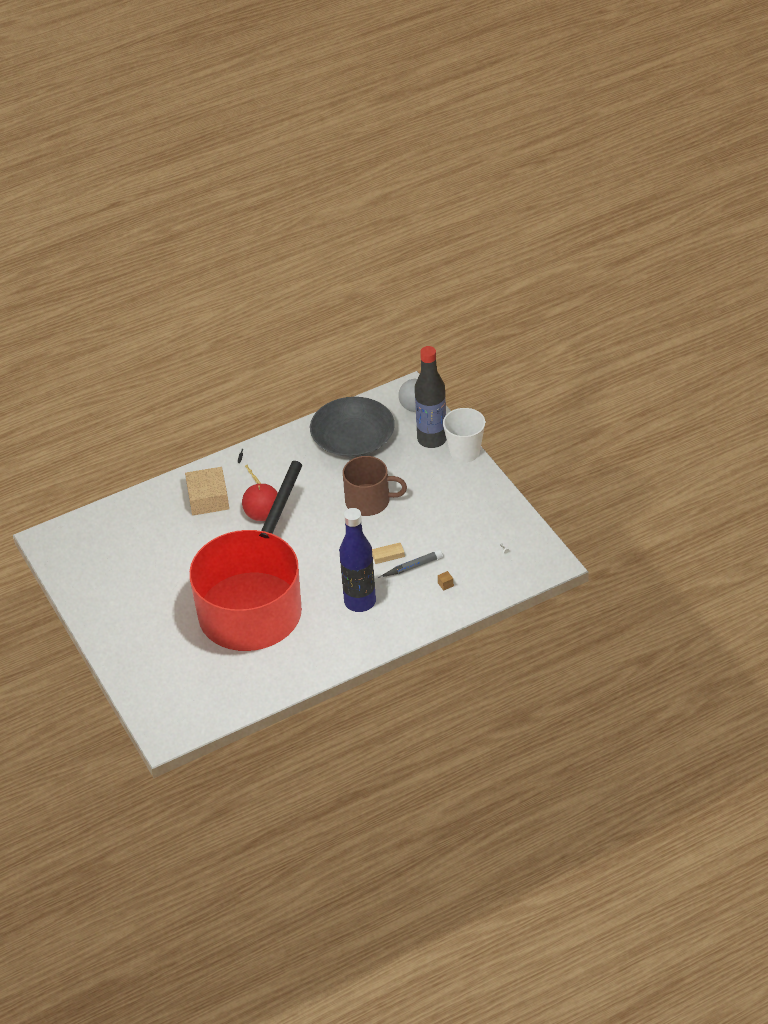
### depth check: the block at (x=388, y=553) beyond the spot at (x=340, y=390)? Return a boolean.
False

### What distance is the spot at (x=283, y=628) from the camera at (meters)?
3.86 m.

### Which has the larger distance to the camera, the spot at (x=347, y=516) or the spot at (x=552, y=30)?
The spot at (x=552, y=30).

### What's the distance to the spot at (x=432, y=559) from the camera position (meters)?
3.99 m.

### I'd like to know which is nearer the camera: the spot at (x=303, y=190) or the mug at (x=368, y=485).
The mug at (x=368, y=485).

